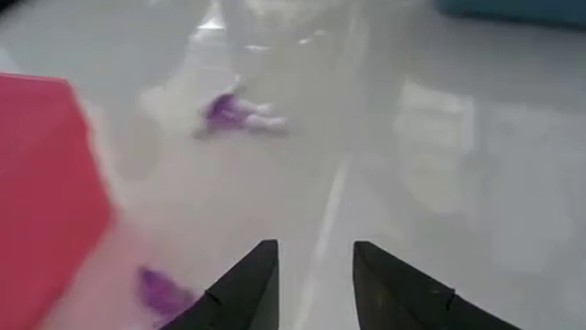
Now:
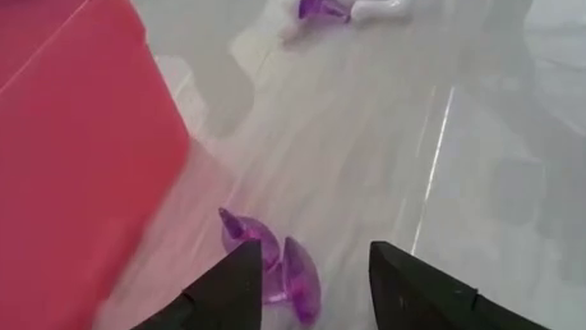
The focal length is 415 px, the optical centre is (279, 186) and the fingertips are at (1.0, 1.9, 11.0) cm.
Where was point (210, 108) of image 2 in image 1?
[125, 183]
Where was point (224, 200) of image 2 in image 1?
[139, 259]
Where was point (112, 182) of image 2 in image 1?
[52, 244]
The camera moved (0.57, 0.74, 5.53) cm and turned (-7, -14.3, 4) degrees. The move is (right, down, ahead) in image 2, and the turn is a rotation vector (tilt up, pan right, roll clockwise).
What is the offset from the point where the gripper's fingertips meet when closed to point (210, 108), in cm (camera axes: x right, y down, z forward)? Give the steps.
Match in image 1: (125, 183)
Lens distortion: small
With the camera's turn undone = (125, 183) rotated by (7, 14.3, -4) degrees = (233, 140)
Disparity in y = 140 - 108 = 32 px
Pixels from centre = 140 - 186 = -46 px
Depth = (focal length * move down - pixels from centre * move ahead) / disparity = (415 * 0.74 - (-46) * 5.53) / 32 = (307.1 - (-254.38)) / 32 = 561.48 / 32 = 17.5 cm
Right of the camera = (x - centre x) * depth / focal length = (210 - 279) * 17.5 / 415 = -2.9 cm
Down from the camera = (y - centre y) * depth / focal length = (108 - 186) * 17.5 / 415 = -3.3 cm
From the fingertips = (right, down, depth) - fingertips = (-2.9, -3.3, 17.5) - (1.0, 1.9, 11.0) = (-3.9, -5.2, 6.5) cm
Between the fingers? no
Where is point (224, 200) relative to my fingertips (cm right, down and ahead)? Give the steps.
Match in image 1: (139, 259)
Lens distortion: small
With the camera's turn undone = (139, 259) rotated by (7, 14.3, -4) degrees = (252, 211)
Disparity in x = 252 - 224 = 28 px
Pixels from centre = 252 - 279 = -27 px
Depth = (focal length * move right - pixels from centre * move ahead) / disparity = (415 * 0.57 - (-27) * 5.53) / 28 = (236.55 - (-149.31)) / 28 = 385.86 / 28 = 13.8 cm
Right of the camera = (x - centre x) * depth / focal length = (224 - 279) * 13.8 / 415 = -1.8 cm
Down from the camera = (y - centre y) * depth / focal length = (200 - 186) * 13.8 / 415 = 0.5 cm
From the fingertips = (right, down, depth) - fingertips = (-1.8, 0.5, 13.8) - (1.0, 1.9, 11.0) = (-2.8, -1.4, 2.8) cm
Between the fingers? no
